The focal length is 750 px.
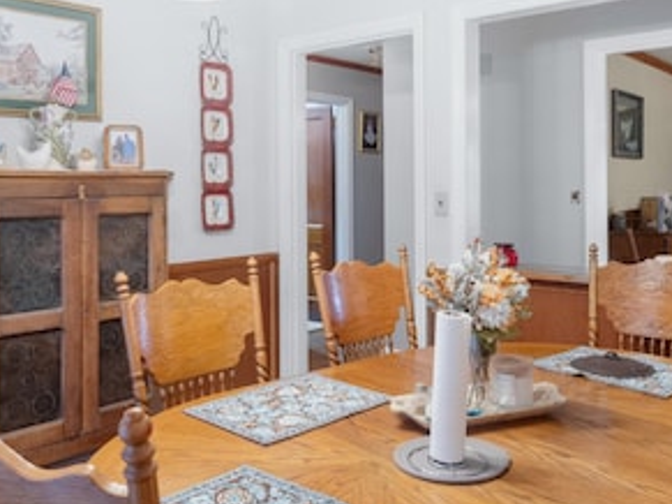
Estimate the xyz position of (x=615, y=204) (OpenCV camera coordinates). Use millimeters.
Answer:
(2033, -346, 5555)

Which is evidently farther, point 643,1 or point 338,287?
point 643,1

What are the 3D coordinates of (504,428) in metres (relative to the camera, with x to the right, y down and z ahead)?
(0.35, 0.36, 1.56)

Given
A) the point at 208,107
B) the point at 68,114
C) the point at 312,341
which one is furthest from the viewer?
the point at 312,341

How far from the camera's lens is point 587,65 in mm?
4539

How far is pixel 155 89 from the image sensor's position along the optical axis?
3.46m

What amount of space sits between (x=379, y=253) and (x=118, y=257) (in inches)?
153

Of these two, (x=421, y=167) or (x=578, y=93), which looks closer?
(x=421, y=167)

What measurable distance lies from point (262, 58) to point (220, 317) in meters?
2.23

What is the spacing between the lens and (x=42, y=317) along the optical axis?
8.69 ft

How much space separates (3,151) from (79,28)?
64 cm

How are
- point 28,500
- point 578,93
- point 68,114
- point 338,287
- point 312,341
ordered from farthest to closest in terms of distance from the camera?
point 312,341 → point 578,93 → point 68,114 → point 338,287 → point 28,500

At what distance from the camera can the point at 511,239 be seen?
5042 mm

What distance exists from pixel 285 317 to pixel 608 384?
2.32 m

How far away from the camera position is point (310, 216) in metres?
6.39

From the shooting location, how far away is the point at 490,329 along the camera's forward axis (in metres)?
1.50

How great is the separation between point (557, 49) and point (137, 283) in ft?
10.2

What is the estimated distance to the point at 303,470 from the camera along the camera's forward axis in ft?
4.31

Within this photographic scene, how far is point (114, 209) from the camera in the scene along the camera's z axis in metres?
2.83

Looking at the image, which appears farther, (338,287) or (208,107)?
(208,107)

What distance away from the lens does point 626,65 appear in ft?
18.6

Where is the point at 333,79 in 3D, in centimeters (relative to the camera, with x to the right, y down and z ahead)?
(-2, -134, 583)

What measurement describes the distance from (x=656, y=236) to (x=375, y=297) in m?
3.78
